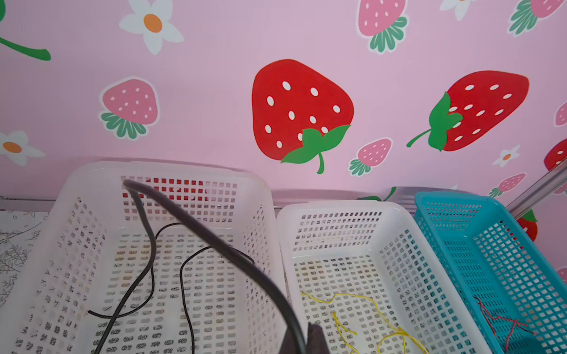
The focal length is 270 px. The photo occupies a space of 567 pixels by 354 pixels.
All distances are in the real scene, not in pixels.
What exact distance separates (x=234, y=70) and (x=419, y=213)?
427 millimetres

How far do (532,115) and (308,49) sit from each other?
0.487 meters

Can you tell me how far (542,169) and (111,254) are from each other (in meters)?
0.947

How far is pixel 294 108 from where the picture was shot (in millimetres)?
427

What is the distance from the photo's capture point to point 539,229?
680 mm

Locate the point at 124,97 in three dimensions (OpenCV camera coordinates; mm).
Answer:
(-207, -98, 380)

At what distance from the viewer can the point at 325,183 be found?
0.552 metres

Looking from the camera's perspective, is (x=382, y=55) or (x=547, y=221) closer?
(x=382, y=55)

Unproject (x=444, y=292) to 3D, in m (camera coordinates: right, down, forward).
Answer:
(0.254, 0.170, 0.400)

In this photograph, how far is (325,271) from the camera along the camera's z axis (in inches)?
18.82

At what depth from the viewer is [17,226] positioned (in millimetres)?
420

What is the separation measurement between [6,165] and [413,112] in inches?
24.94

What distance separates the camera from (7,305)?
268 millimetres

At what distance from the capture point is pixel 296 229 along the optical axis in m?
0.449

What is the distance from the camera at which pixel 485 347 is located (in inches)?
13.52

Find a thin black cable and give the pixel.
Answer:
[222, 246]

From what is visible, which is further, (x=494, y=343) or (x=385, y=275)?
(x=385, y=275)

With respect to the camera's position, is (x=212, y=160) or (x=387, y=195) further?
(x=387, y=195)
